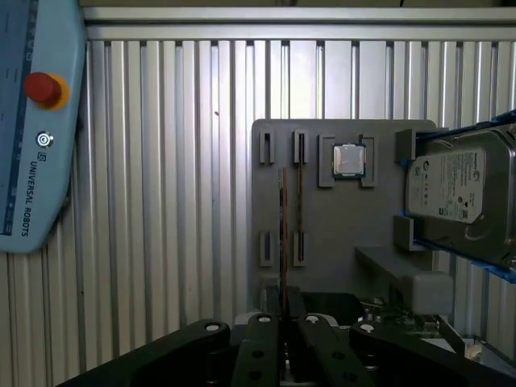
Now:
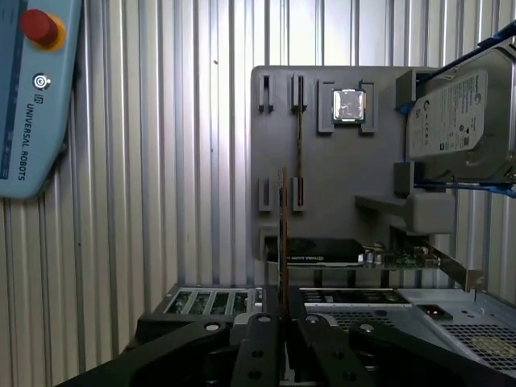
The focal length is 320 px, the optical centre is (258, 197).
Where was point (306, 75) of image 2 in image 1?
[307, 130]
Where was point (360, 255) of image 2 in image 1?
[360, 318]
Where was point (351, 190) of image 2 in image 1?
[351, 241]
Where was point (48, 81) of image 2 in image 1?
[51, 139]
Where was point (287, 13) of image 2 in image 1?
[288, 66]
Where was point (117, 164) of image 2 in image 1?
[119, 215]
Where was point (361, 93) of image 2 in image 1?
[361, 148]
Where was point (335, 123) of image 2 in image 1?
[336, 178]
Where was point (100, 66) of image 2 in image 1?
[102, 119]
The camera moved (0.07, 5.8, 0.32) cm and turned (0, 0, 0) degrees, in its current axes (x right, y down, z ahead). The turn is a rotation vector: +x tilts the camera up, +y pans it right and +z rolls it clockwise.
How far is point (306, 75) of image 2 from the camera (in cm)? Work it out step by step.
Match in image 1: (307, 130)
Lens distortion: small
With the camera's turn undone = (307, 130) rotated by (0, 0, 0) degrees = (307, 130)
Shift in y = 130 - 75 = 55 px
Pixels from centre = 130 - 197 = -67 px
Depth = (focal length * move down - pixels from centre * move ahead) / shift = (320 * 5.8 - (-67) * 0.32) / 55 = (1856 - (-21.44)) / 55 = 1877.44 / 55 = 34.1 cm
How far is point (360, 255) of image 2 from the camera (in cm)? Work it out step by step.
Match in image 1: (360, 318)
Lens distortion: small
With the camera's turn undone = (360, 318) rotated by (0, 0, 0) degrees = (360, 318)
Shift in y = 318 - 255 = 63 px
Pixels from centre = 318 - 197 = 121 px
Depth = (focal length * move down - pixels from centre * move ahead) / shift = (320 * 5.8 - 121 * 0.32) / 63 = (1856 - 38.72) / 63 = 1817.28 / 63 = 28.8 cm
